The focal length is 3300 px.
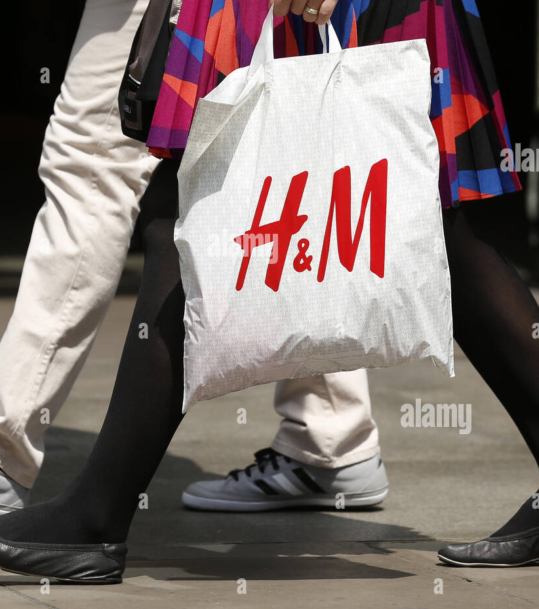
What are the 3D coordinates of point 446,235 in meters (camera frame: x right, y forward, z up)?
(0.34, 6.34, 0.13)

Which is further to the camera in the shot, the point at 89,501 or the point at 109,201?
the point at 109,201

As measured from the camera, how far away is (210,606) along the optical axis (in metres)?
5.94

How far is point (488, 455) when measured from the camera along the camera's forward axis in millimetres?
9244

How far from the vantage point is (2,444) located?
7.35 m

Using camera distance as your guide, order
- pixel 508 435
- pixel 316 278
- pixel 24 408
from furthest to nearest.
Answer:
pixel 508 435, pixel 24 408, pixel 316 278

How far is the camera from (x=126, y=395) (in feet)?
20.0

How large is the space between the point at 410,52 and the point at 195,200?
0.47 m

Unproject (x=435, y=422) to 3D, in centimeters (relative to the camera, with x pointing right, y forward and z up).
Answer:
(51, 1025, -37)

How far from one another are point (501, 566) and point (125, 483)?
0.92m

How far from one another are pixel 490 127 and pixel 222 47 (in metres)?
0.65

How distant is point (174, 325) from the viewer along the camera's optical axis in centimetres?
609

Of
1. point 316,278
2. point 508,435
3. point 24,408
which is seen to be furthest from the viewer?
point 508,435

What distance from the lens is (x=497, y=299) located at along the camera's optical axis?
6.36 meters

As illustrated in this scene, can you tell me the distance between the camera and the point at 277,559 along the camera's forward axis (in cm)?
686

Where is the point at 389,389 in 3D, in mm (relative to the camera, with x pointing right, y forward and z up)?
(409, 11303, -293)

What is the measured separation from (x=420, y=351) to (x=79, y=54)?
1836mm

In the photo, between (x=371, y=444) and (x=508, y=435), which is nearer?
(x=371, y=444)

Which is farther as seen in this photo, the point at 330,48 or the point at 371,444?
the point at 371,444

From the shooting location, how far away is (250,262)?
5777mm

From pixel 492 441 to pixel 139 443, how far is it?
12.2ft

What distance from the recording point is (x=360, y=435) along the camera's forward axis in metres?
7.96

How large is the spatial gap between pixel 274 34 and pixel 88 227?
1.47 metres
